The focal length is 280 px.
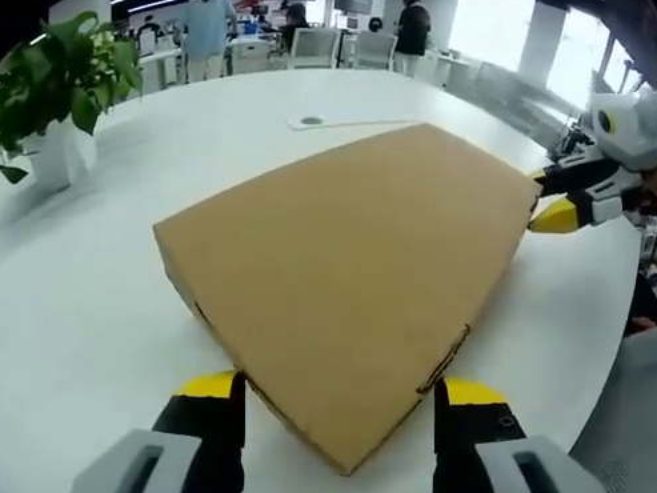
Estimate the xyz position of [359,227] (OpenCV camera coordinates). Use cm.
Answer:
(1.6, -1.0, 14.6)

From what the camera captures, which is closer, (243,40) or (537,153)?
(537,153)

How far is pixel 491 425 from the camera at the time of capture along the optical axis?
63 millimetres

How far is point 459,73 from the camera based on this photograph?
356.8 centimetres

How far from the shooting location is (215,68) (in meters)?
2.120

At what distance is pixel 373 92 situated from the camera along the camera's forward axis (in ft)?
2.340

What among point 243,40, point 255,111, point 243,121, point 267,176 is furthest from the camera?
point 243,40

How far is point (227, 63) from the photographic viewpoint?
7.642ft

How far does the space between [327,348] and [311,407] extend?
2.3 centimetres

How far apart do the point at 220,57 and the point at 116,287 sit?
2718mm

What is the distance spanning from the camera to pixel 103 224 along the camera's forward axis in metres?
0.266

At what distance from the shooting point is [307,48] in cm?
204.3

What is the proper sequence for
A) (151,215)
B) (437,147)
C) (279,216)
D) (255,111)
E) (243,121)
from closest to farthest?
1. (279,216)
2. (437,147)
3. (151,215)
4. (243,121)
5. (255,111)

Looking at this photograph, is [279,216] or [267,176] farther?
[267,176]

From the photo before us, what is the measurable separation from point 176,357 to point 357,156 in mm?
201

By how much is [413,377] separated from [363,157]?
0.510 ft

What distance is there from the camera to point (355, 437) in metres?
0.073

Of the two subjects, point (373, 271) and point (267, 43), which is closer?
point (373, 271)

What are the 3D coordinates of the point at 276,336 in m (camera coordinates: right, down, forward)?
(-0.019, 0.033, 0.099)

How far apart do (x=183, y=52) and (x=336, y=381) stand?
9.576 ft

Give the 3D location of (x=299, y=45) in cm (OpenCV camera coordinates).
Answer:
(-27.9, -174.6, 198.5)

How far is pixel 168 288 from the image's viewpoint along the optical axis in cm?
21.6

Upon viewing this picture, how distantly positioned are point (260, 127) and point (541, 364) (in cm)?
53.1
